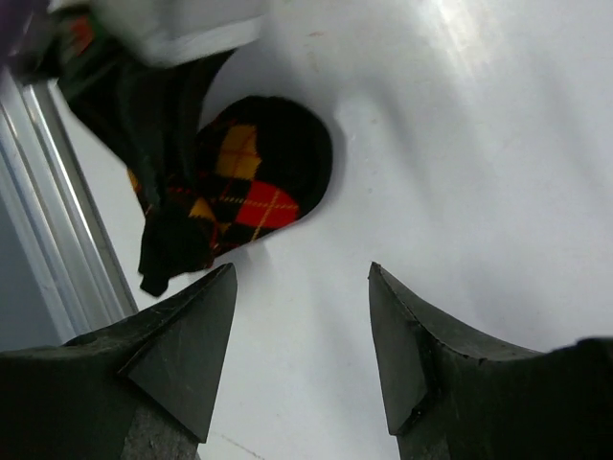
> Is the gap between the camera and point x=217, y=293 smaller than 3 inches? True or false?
False
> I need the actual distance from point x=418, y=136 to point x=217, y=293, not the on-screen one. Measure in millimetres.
143
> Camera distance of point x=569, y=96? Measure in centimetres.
18.1
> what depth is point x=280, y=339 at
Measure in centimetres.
26.4
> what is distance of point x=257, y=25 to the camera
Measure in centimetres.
11.9
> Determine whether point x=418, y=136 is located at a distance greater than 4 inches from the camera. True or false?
True
